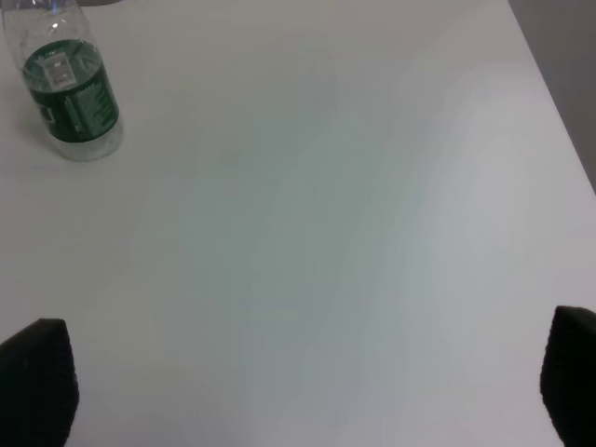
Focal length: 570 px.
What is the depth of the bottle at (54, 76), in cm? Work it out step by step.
Actual size ≈ 5.2 cm
Endpoints: (27, 87), (102, 60)
Size in pixels = √((102 − 27)² + (87 − 60)²) = 80 px
Depth = focal length × actual size / size in pixels = 570 × 5.2 / 80 = 37.0 cm
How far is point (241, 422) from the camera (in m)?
0.331
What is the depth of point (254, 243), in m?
0.411
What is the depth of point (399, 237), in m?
0.425
